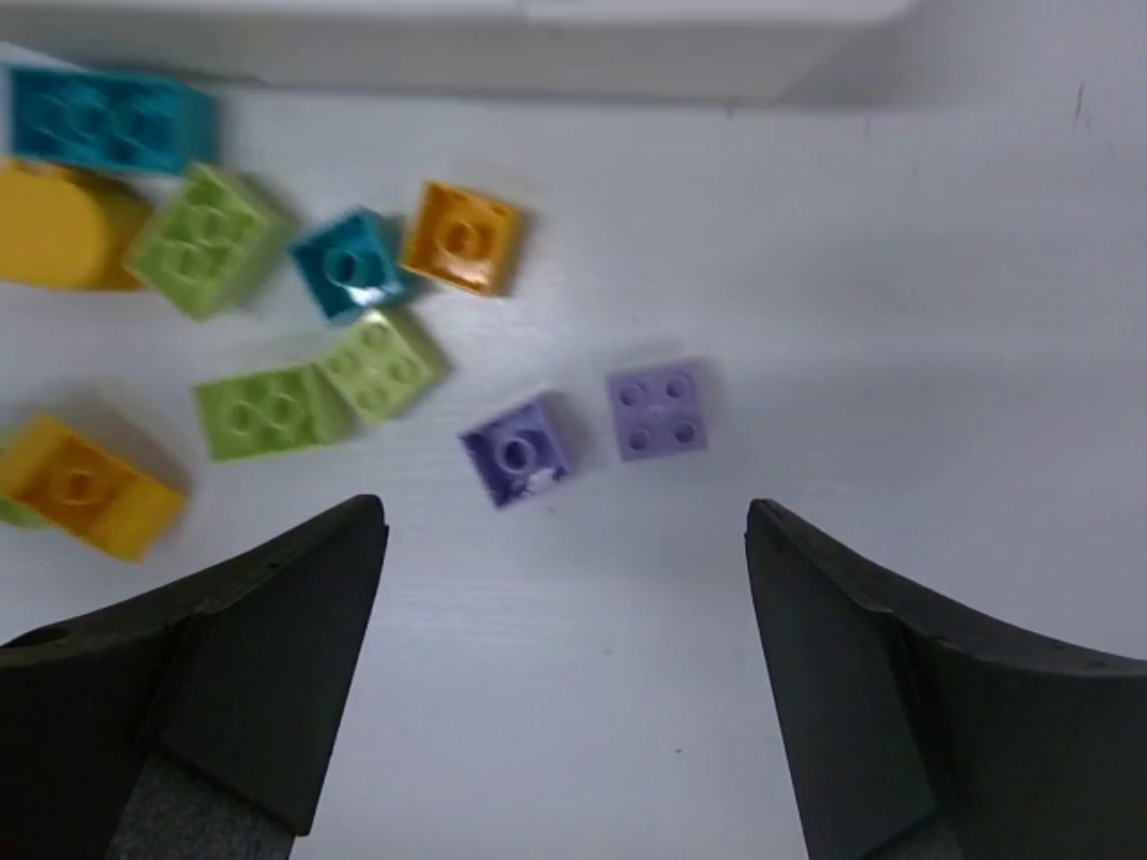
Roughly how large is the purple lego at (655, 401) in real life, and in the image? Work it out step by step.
Real span ≈ 3.1 cm
Endpoints: (651, 367), (663, 456)
Span in the image = sqrt((663 - 651)^2 + (456 - 367)^2) = 90 px
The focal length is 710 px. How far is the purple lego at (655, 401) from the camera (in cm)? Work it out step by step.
Distance = focal length * real span / span in the image = 710 * 3.1 / 90 = 24.5 cm
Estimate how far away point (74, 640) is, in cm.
7.4
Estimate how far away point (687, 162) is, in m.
0.25
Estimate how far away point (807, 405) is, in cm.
25.9
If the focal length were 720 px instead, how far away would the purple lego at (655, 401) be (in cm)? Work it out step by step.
Distance = focal length * real span / span in the image = 720 * 3.1 / 90 = 24.8 cm
